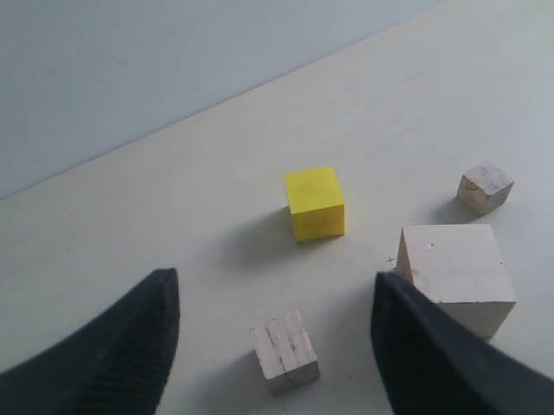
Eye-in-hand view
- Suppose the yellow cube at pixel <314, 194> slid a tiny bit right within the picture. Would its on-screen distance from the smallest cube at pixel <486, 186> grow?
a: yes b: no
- b
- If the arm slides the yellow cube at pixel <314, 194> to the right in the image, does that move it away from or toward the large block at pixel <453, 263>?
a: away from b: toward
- b
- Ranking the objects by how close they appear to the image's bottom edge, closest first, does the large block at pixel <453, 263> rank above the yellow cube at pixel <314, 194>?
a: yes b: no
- a
